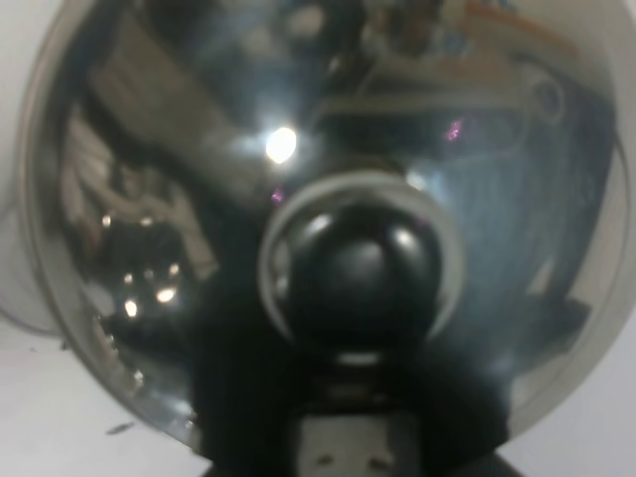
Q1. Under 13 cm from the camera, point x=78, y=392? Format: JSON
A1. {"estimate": false}

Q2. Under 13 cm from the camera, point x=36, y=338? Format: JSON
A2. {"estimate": false}

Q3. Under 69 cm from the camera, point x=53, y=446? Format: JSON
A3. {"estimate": true}

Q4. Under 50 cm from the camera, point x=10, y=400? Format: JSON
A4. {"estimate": true}

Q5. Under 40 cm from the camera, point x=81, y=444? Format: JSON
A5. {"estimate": true}

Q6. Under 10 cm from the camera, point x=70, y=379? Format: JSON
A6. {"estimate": false}

